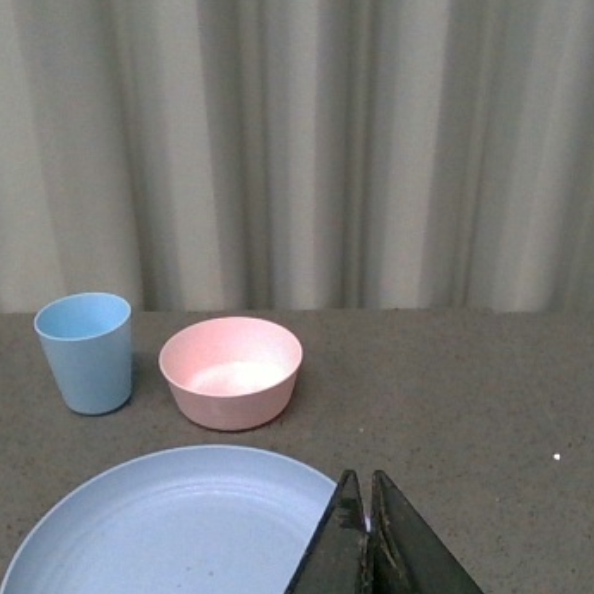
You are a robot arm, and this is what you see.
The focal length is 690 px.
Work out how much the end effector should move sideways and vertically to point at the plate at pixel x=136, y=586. left 101 mm, then down 270 mm
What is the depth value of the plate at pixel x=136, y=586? 414 mm
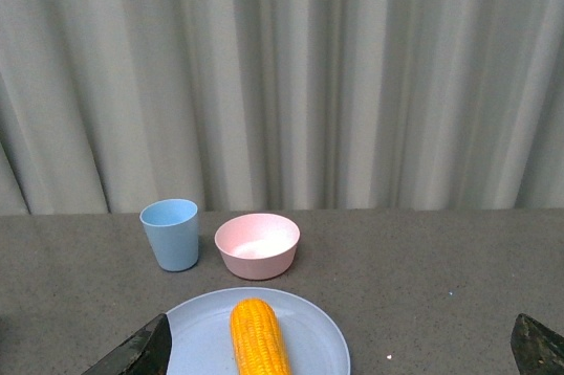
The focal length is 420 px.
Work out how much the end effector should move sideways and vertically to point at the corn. left 40 mm, then down 227 mm
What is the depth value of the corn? 378 mm
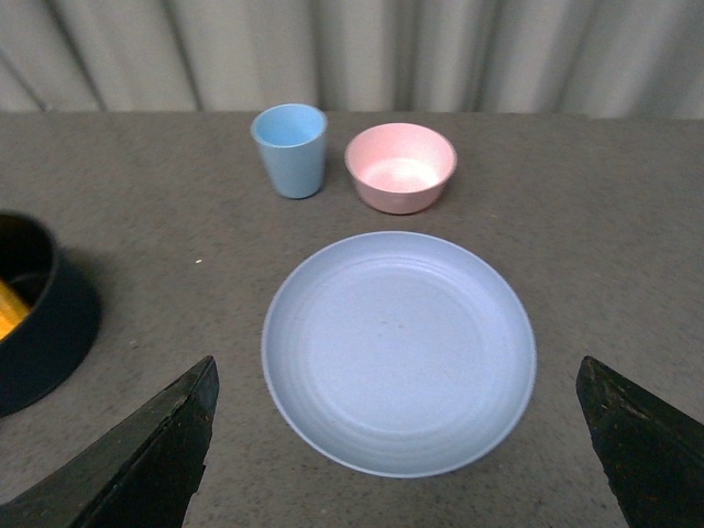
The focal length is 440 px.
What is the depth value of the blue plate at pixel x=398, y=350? 376 mm
